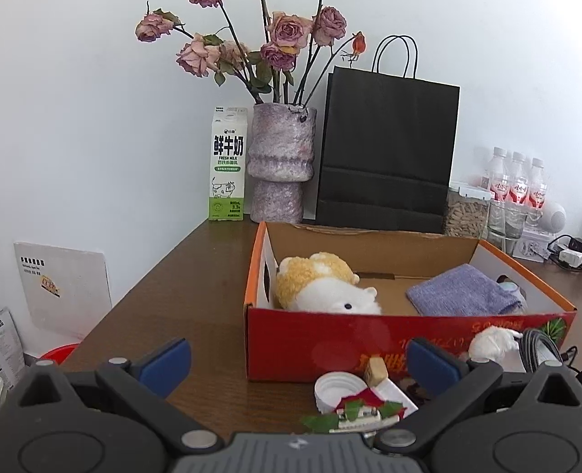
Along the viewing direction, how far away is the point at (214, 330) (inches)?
12.9
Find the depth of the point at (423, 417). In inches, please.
2.5
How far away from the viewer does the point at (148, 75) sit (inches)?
27.9
